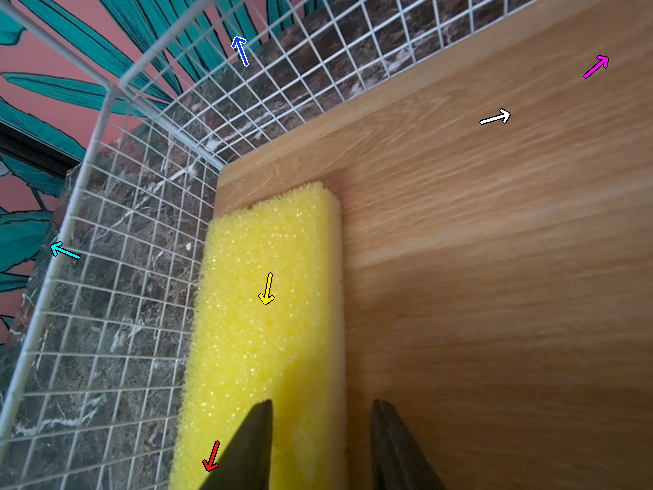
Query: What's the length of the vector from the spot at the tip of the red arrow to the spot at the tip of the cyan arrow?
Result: 432 millimeters
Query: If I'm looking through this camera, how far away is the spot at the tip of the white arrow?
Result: 112 millimeters
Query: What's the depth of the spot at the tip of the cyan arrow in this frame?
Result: 376 millimeters
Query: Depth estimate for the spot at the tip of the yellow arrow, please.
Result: 116 millimeters
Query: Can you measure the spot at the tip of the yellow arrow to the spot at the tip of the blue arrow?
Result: 288 millimeters
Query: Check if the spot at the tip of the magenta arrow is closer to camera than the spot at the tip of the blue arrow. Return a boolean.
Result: true
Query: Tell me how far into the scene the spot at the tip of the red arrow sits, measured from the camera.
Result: 103 millimeters
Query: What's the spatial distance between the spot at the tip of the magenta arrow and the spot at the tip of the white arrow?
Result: 31 millimeters
